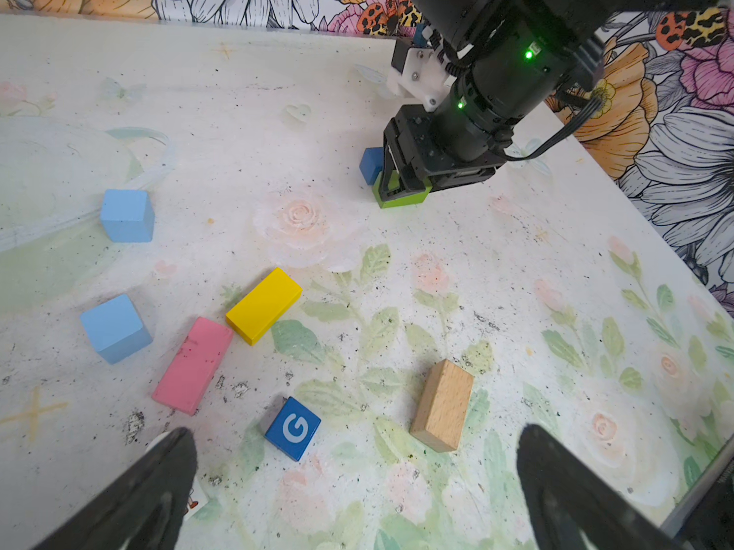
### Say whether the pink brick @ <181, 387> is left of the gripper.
yes

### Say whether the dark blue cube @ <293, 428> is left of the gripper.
yes

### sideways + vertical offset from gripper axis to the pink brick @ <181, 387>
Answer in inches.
4.8 in to the left; 3.6 in down

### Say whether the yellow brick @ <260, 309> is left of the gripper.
yes

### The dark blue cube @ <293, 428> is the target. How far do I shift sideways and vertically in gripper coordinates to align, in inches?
1.8 in to the left; 4.8 in down

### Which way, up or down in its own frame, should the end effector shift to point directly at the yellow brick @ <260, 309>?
down

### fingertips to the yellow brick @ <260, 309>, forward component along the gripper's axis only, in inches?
6.7 in

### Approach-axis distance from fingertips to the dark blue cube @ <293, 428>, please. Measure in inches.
4.0 in

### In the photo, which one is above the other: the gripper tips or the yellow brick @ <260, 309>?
the yellow brick @ <260, 309>

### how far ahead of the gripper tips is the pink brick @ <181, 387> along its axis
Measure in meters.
0.111 m

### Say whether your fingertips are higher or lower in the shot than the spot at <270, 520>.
higher

